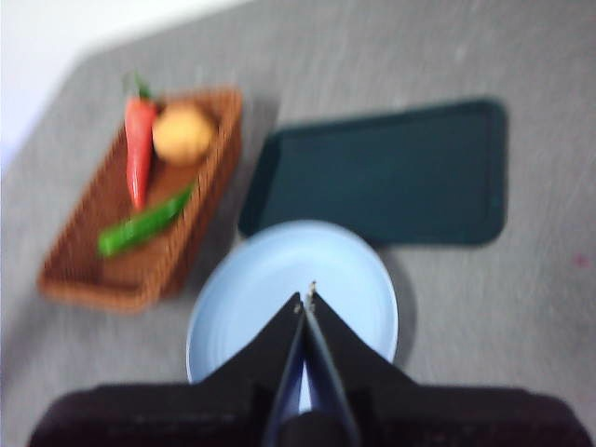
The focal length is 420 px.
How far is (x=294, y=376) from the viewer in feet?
0.34

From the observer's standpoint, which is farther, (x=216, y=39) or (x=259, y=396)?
(x=216, y=39)

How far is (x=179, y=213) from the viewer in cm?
51.0

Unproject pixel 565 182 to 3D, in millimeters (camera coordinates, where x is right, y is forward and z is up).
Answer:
(214, 346, 33)

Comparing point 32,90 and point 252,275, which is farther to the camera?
point 32,90

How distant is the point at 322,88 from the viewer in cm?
53.0

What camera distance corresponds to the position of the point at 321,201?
440 mm

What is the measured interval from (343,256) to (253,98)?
299 millimetres

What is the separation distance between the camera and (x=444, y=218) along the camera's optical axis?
0.37 m

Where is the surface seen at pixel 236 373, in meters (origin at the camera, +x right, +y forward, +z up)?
(-0.014, 0.083, -0.030)

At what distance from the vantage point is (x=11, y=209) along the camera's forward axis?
0.72m

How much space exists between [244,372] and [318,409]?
0.03 m

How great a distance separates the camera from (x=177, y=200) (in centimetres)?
50.7

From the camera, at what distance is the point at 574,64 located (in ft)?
1.30

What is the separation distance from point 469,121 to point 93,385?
475mm

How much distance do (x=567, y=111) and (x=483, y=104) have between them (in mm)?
71

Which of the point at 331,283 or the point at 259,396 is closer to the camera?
the point at 259,396
